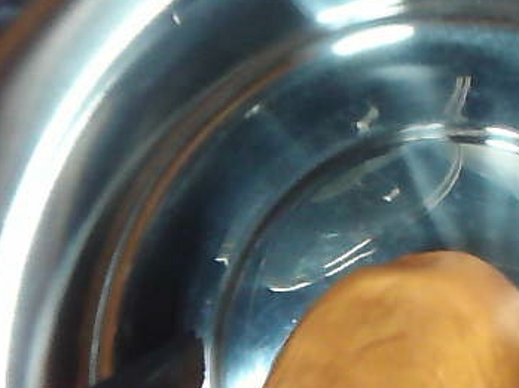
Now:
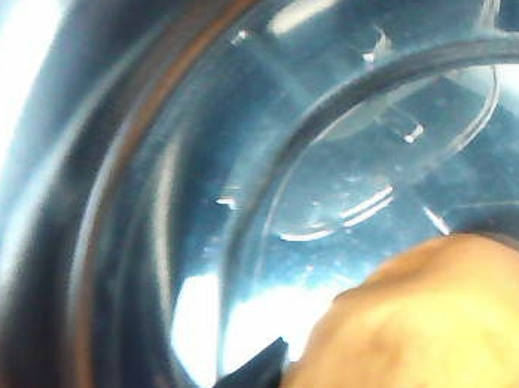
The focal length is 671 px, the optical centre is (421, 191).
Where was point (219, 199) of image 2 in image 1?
[216, 257]
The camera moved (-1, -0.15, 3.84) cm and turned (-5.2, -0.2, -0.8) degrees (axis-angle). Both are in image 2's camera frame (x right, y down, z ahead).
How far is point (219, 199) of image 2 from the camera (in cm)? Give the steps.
Same point in image 1: (216, 257)
Lens distortion: small
Without the rotation = (216, 257) rotated by (5.2, 0.2, 0.8) degrees = (219, 193)
Parallax in y = 193 - 199 = -6 px, too small to triangulate
Depth by eye ≈ 15.9 cm
